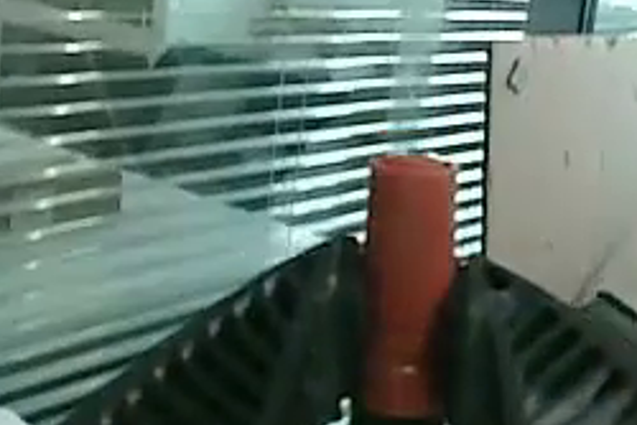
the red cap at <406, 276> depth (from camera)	13 cm
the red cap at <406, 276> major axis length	3 cm
